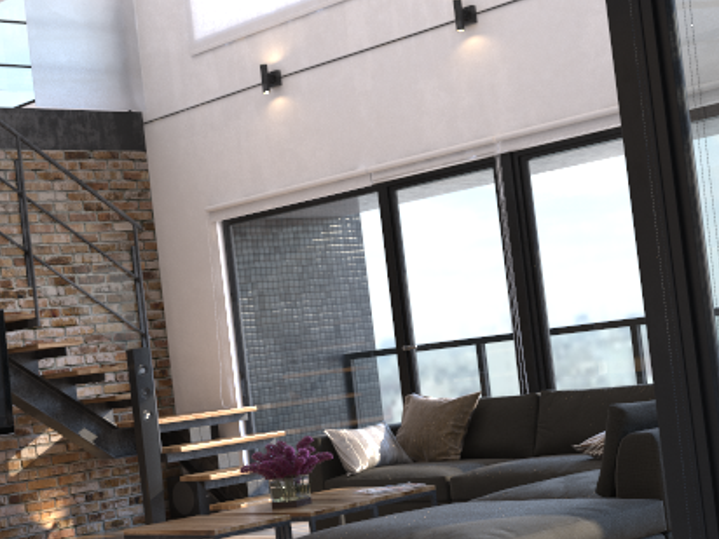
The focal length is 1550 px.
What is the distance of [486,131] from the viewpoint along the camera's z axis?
29.4 ft

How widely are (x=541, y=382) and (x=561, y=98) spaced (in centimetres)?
161

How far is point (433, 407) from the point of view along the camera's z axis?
8.48 meters

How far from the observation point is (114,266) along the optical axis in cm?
976

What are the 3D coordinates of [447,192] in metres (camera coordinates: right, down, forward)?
(0.53, -0.46, 9.30)

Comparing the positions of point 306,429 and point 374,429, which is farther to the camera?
point 306,429

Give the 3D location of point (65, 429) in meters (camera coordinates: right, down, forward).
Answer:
(-1.89, 1.03, 9.92)

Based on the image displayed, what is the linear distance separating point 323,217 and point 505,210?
156cm

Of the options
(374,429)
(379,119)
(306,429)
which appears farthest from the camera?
(306,429)

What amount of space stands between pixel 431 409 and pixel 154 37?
160 inches

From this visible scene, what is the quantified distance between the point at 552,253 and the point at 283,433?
2.52 metres

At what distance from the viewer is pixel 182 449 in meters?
9.71

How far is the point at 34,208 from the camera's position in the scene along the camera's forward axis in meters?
9.40

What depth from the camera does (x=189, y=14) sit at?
10830 millimetres

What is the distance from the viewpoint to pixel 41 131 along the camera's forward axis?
10657 millimetres

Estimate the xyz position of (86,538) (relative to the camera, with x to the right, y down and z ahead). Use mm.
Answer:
(-1824, 1795, 10272)

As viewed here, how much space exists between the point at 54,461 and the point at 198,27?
10.3ft

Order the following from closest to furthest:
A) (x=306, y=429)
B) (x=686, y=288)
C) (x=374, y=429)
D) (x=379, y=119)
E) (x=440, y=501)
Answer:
(x=686, y=288), (x=440, y=501), (x=374, y=429), (x=379, y=119), (x=306, y=429)

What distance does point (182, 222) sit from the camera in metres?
11.0

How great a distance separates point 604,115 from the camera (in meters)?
8.33

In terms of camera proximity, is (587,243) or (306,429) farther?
(306,429)

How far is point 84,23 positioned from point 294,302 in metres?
2.56
